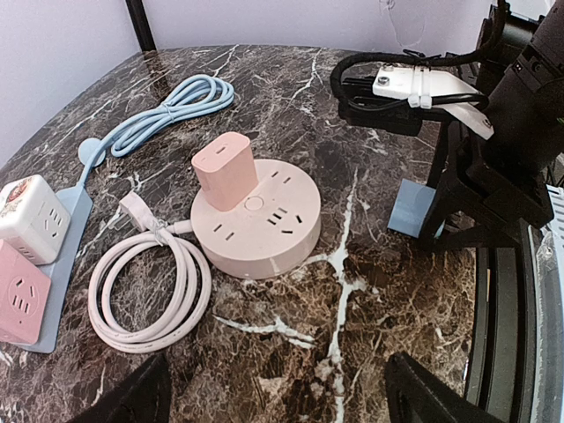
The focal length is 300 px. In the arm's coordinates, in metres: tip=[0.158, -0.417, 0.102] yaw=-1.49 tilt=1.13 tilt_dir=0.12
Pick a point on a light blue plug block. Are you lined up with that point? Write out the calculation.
Light blue plug block: pixel (414, 198)
Going straight down, the gripper lands at: (294, 398)
Gap right in the picture ≈ 0.100 m
Gap up in the picture ≈ 0.129 m
Picture right, in the arm's axes = (cos(yaw), sin(yaw)) = (cos(-1.49), sin(-1.49)) = (0.081, -0.997)
Picture up, in the arm's axes = (-sin(yaw), cos(yaw)) = (0.997, 0.081)
Move = gap right · picture right + gap up · picture up = 0.100 · (0.081, -0.997) + 0.129 · (0.997, 0.081) = (0.137, -0.089) m
Goal = tip + move = (0.158, -0.417) + (0.137, -0.089) = (0.295, -0.506) m
Distance to move = √(0.137² + (-0.089)²) = 0.163 m
Lined up (within 0.02 m)? 0.163 ≥ 0.02, so no
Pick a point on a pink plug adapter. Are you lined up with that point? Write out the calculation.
Pink plug adapter: pixel (24, 285)
Going straight down, the gripper lands at: (294, 398)
Gap right in the picture ≈ -0.193 m
Gap up in the picture ≈ 0.049 m
Picture right, in the arm's axes = (cos(yaw), sin(yaw)) = (cos(-1.49), sin(-1.49)) = (0.081, -0.997)
Picture up, in the arm's axes = (-sin(yaw), cos(yaw)) = (0.997, 0.081)
Move = gap right · picture right + gap up · picture up = -0.193 · (0.081, -0.997) + 0.049 · (0.997, 0.081) = (0.033, 0.196) m
Goal = tip + move = (0.158, -0.417) + (0.033, 0.196) = (0.191, -0.221) m
Distance to move = √(0.033² + 0.196²) = 0.199 m
Lined up (within 0.02 m)? 0.199 ≥ 0.02, so no
